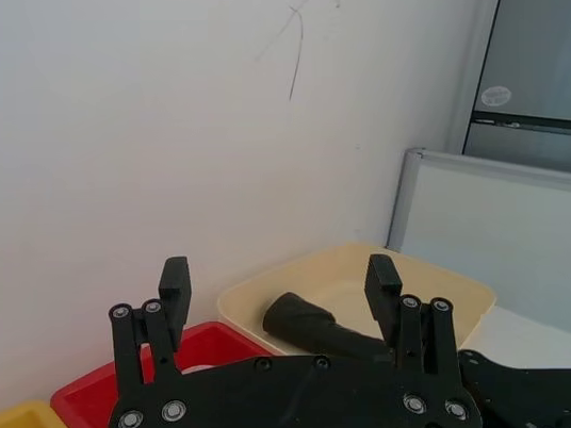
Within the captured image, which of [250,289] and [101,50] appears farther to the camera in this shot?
[250,289]

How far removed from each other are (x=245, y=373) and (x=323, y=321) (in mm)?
443

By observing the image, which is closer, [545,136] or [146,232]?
[146,232]

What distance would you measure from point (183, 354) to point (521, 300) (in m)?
0.726

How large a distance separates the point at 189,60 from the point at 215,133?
0.086 m

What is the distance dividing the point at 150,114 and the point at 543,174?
0.725 m

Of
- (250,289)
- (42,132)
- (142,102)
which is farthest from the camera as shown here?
(250,289)

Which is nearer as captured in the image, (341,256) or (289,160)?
(289,160)

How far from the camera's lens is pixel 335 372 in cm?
10.9

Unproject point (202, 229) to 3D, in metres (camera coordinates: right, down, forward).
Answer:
(-0.101, 0.019, 0.510)

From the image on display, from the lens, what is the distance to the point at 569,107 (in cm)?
97.7

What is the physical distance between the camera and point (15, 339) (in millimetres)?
360

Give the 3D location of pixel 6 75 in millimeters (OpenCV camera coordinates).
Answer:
(-208, -104, 311)

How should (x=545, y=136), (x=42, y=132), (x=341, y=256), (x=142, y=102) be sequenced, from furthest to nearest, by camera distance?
(x=545, y=136)
(x=341, y=256)
(x=142, y=102)
(x=42, y=132)

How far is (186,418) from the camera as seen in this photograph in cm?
9.6

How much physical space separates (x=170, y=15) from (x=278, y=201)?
0.289m

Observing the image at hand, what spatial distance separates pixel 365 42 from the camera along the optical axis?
0.691 metres

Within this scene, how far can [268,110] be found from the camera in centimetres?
55.0

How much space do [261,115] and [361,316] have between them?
327 millimetres

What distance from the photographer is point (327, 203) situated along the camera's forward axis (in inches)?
28.69

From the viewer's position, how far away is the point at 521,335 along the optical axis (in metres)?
0.638

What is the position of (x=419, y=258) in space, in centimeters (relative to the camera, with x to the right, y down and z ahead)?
(30.2, 10.1, 95.3)

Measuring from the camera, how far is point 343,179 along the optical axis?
2.463ft
